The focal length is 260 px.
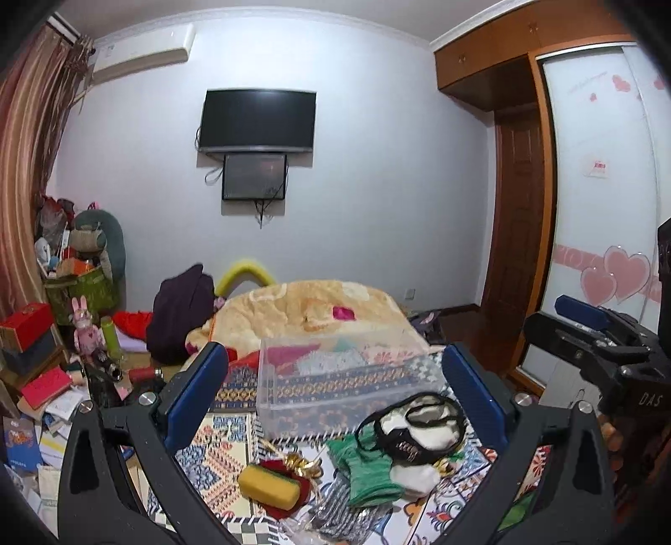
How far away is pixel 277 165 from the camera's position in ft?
4.856

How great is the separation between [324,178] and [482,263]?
1.759 m

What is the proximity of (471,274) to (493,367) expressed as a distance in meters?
1.045

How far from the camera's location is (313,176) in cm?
163.7

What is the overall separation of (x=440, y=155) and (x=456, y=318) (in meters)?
1.490

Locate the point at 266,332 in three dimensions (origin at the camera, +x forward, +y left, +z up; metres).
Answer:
(0.832, 0.237, -0.210)

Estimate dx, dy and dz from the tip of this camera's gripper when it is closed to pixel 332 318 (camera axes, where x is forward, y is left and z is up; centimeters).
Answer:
(76.7, 1.3, -13.3)

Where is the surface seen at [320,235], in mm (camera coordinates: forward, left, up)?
(1757, 107, 238)

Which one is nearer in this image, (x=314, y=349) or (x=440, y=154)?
(x=314, y=349)

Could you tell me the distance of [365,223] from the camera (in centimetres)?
183.1

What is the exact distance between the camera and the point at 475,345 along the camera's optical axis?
5.995ft

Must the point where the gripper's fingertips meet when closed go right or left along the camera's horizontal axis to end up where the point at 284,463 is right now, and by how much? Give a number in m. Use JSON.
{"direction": "left", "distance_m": 0.057}

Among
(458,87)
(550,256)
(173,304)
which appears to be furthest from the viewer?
(458,87)

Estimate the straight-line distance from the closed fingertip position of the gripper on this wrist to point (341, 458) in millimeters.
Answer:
200

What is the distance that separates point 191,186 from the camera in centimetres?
141.5

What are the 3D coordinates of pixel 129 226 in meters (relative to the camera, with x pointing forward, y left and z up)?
(1.320, 1.409, 0.299)

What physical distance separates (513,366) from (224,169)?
7.234 feet

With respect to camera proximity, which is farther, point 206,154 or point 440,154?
point 440,154

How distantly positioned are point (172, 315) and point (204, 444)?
68.7cm

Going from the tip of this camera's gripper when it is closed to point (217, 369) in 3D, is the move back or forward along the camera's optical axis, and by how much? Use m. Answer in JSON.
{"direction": "back", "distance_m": 0.033}

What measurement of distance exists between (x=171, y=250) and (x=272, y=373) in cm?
147.4

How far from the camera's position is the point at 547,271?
3.563 ft

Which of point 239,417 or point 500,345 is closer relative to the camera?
point 239,417

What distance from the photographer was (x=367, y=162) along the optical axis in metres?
1.720

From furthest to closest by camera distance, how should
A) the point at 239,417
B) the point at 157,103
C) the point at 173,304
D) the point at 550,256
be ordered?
the point at 157,103 → the point at 550,256 → the point at 173,304 → the point at 239,417

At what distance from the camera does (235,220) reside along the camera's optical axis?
1562 mm

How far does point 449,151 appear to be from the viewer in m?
1.891
